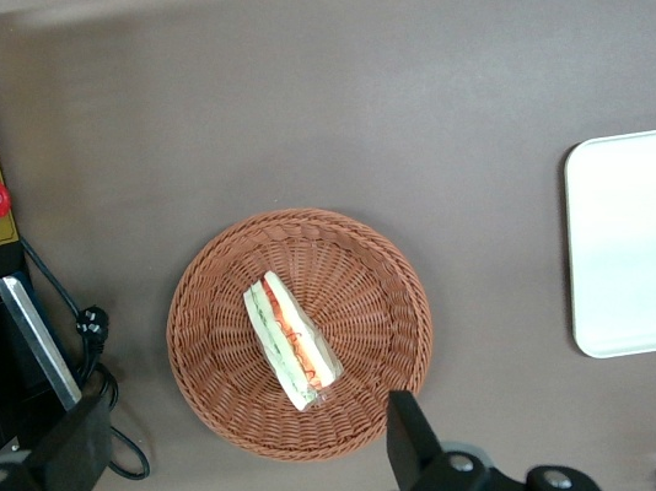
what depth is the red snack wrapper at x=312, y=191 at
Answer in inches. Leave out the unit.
No red snack wrapper in view
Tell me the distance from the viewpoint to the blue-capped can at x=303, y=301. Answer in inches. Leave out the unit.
Not in this picture
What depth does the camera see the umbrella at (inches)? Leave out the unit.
Umbrella not visible
